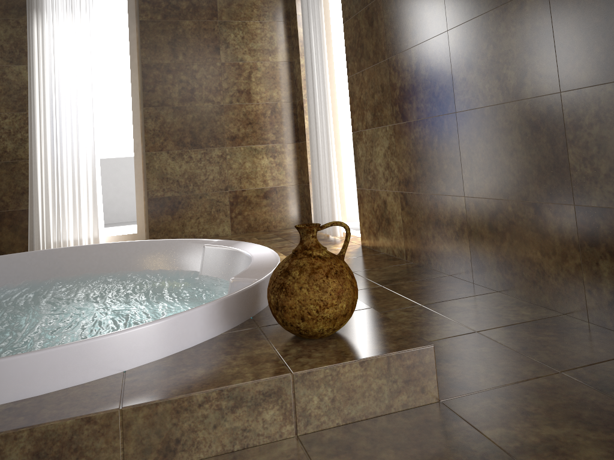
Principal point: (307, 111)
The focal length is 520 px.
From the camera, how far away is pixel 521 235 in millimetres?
1853

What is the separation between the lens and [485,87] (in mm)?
2015

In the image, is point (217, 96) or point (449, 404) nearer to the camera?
point (449, 404)

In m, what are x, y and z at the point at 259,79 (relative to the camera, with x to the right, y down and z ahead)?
(-0.40, -0.27, 4.43)

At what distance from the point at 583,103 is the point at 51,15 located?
3771 mm

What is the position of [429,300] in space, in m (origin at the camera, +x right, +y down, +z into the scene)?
(0.46, 0.71, 1.95)

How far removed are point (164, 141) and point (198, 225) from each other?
72 centimetres

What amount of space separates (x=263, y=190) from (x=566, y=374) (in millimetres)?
3237

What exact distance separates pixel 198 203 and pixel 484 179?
2.68 meters

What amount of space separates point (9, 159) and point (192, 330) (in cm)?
316

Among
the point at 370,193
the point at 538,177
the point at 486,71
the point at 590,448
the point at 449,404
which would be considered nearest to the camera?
the point at 590,448

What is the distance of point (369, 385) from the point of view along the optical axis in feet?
3.66

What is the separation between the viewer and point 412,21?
8.29ft

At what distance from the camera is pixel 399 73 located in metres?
2.68

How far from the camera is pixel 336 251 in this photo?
3121 mm

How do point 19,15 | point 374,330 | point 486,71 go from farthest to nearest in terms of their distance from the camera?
point 19,15
point 486,71
point 374,330

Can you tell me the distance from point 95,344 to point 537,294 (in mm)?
1428

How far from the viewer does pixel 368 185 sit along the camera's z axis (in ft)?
10.2

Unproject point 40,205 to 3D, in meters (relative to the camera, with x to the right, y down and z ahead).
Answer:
(-1.95, 0.69, 3.79)

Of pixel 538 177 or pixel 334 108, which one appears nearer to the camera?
pixel 538 177

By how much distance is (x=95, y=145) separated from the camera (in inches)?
157

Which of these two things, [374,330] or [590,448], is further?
[374,330]

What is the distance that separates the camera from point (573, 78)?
63.1 inches
